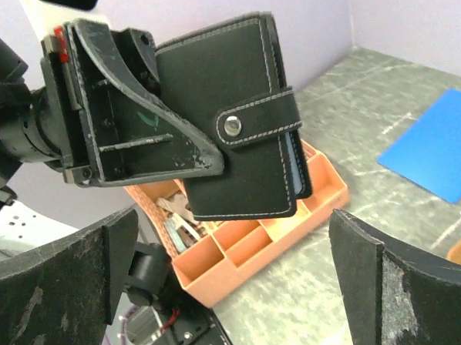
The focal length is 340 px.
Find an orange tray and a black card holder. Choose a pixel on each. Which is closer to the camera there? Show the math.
Orange tray: at (243, 244), depth ≈ 58.2 cm
Black card holder: at (224, 88), depth ≈ 17.8 cm
Comparison: 17.8 < 58.2
Closer to the camera: black card holder
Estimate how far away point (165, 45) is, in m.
0.187
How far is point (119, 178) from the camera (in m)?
0.211
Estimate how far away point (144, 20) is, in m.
0.635
